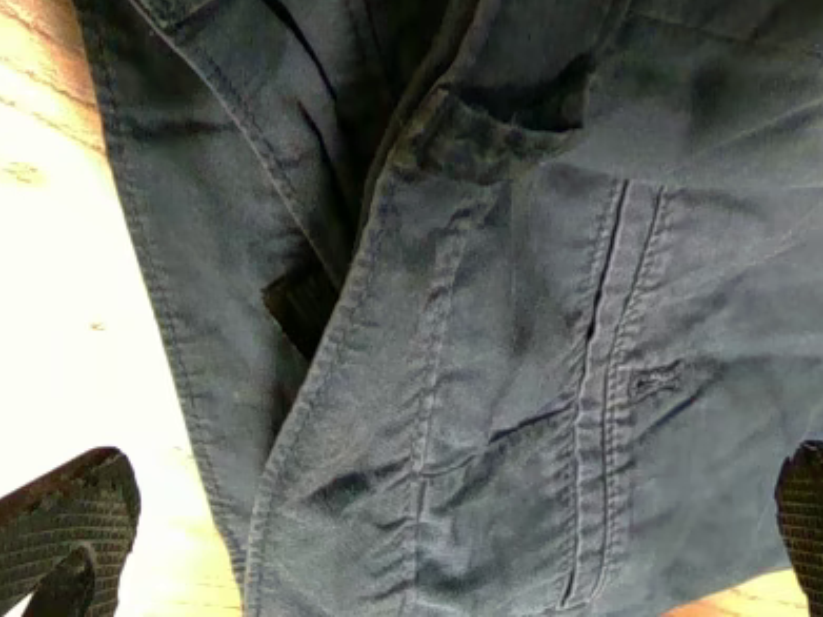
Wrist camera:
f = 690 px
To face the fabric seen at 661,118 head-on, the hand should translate 44mm to the right and 31mm up.
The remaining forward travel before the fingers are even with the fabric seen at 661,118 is 72mm.
